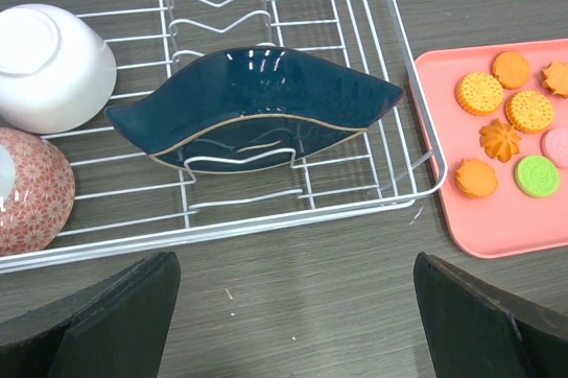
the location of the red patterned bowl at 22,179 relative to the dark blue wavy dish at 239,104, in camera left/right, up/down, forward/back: 6.6 inches to the left, 1.7 inches down and 1.7 inches forward
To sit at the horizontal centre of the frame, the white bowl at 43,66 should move right.
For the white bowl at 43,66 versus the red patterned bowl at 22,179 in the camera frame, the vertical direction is up.
